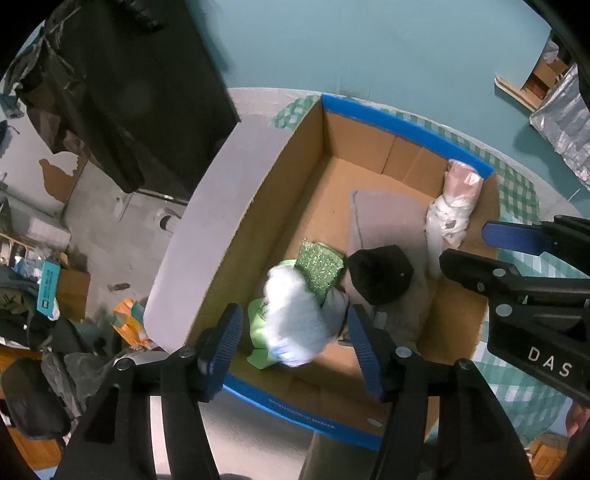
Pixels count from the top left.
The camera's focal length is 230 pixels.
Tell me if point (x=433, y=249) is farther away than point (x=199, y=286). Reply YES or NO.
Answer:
NO.
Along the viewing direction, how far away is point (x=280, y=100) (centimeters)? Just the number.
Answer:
81.1
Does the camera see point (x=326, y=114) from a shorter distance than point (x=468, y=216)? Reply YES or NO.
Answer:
NO.
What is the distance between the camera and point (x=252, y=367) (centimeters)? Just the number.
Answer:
21.0
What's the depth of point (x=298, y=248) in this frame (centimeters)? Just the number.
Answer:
28.1
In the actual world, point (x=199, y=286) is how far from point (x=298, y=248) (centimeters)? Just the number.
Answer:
14.2
